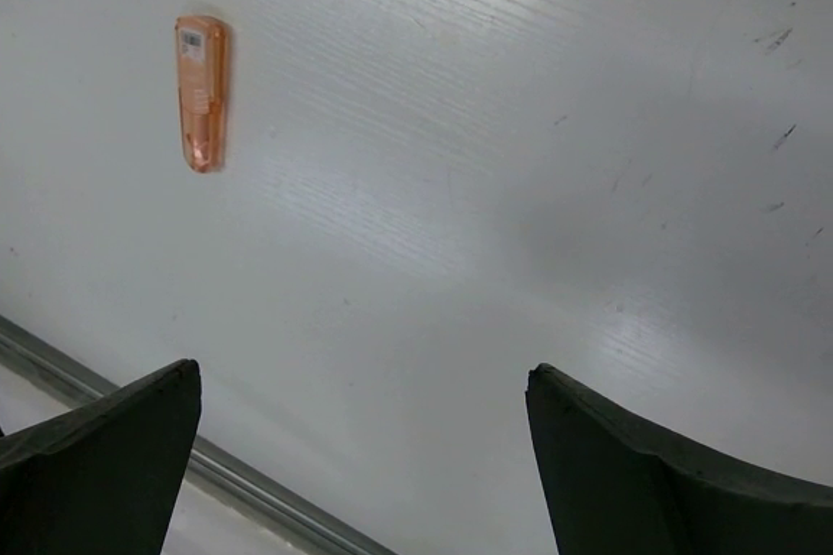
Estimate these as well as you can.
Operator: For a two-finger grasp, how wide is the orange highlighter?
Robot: 2.6 cm
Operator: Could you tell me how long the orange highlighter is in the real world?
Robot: 8.4 cm
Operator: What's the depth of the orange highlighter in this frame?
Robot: 29.3 cm
